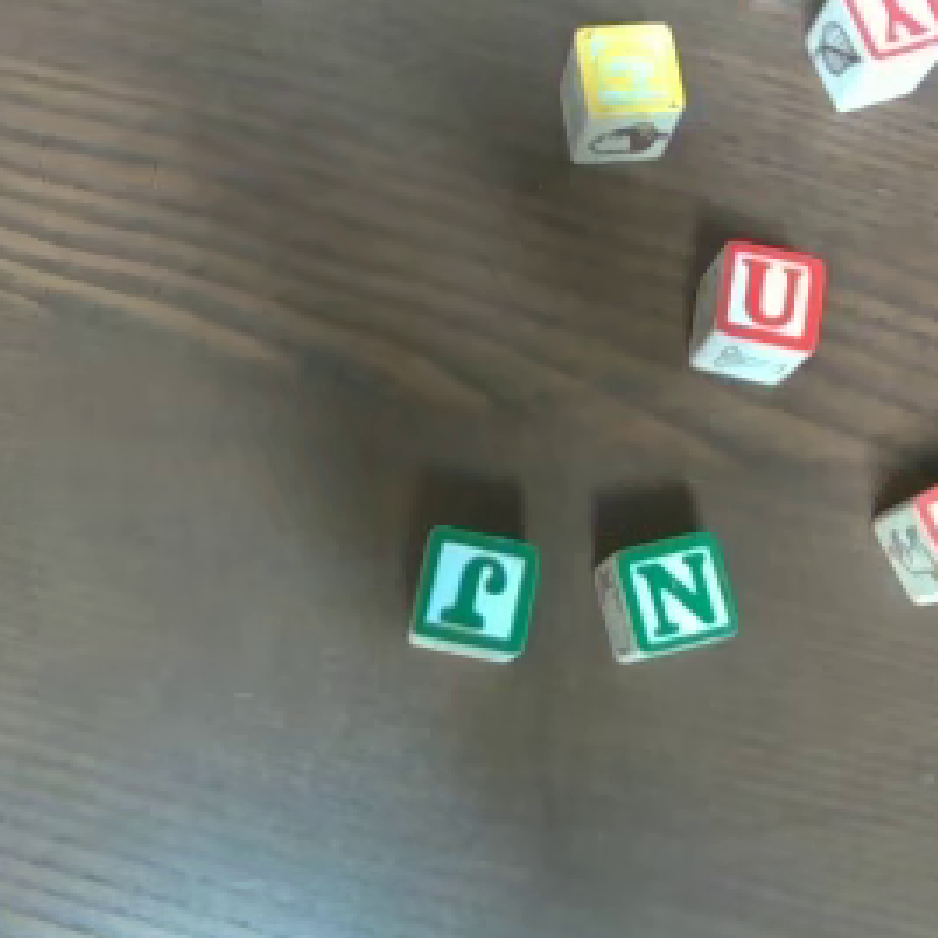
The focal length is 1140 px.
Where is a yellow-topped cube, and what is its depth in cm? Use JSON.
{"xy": [621, 92], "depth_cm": 34.6}
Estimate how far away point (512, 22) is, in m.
0.381
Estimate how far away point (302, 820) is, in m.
0.315
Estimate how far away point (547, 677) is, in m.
0.331
